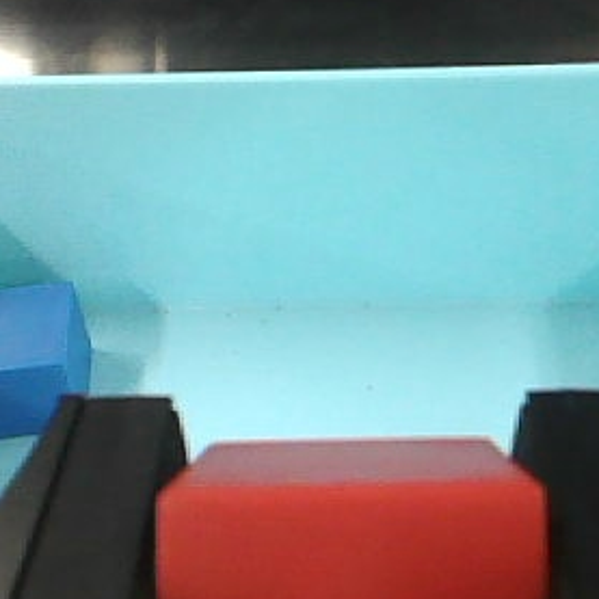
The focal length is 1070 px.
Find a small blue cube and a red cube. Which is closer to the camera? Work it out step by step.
Small blue cube: pixel (22, 360), depth: about 33.0 cm
Red cube: pixel (355, 587), depth: about 8.8 cm
Compare the depths: 8.8 < 33.0
Closer: red cube
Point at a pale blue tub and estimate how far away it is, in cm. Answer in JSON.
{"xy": [366, 154], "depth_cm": 34.5}
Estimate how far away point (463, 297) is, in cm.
38.6
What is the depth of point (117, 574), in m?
0.080
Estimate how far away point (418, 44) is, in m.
0.506
